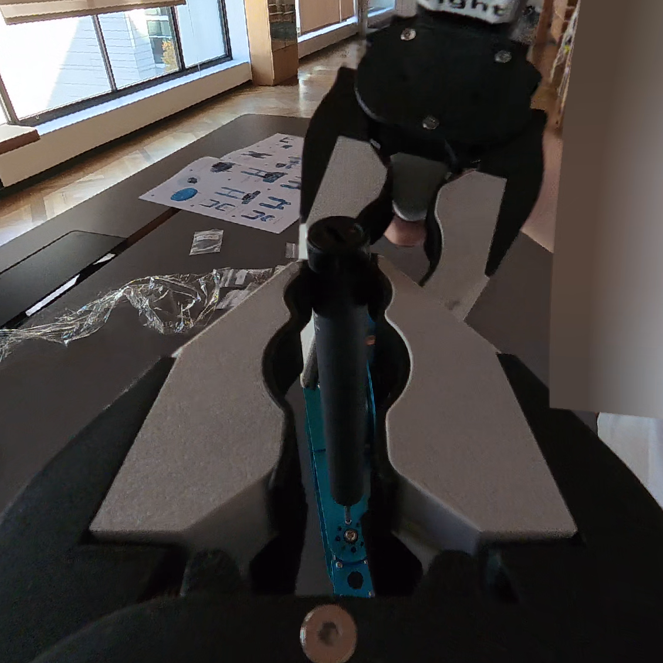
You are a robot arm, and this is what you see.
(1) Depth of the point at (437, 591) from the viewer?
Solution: 58 mm
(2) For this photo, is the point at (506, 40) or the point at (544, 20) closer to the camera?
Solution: the point at (506, 40)
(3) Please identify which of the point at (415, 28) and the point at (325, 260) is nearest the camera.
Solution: the point at (325, 260)
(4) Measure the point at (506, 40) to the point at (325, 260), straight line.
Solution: 143 mm
